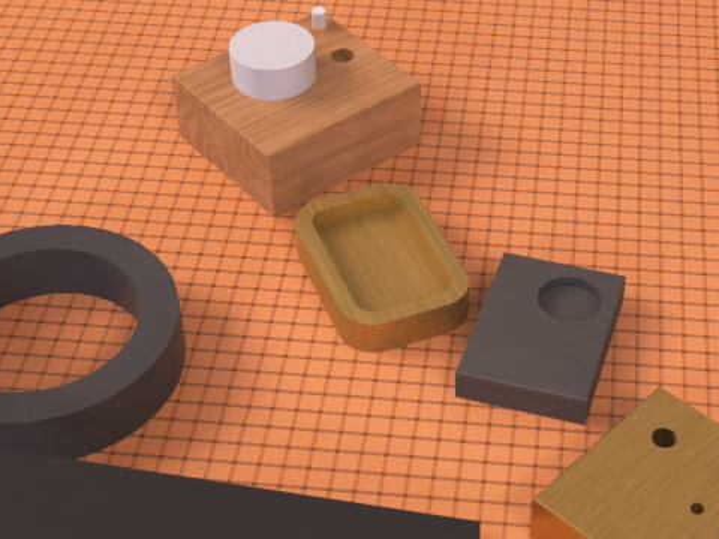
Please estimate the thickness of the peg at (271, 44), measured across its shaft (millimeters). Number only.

37

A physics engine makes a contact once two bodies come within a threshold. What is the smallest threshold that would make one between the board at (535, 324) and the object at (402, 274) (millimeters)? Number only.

7

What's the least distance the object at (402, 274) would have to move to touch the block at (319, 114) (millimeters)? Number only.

16

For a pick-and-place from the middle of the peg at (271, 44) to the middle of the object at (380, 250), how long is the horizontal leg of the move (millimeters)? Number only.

105

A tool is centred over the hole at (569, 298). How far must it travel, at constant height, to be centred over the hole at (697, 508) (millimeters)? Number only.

115

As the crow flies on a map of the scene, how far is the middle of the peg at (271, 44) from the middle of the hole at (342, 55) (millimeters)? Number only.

33

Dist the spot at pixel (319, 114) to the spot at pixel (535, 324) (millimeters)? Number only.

139

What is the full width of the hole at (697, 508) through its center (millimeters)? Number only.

5

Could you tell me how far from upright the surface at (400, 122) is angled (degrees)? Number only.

0

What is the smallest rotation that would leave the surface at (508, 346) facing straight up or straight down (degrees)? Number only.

0

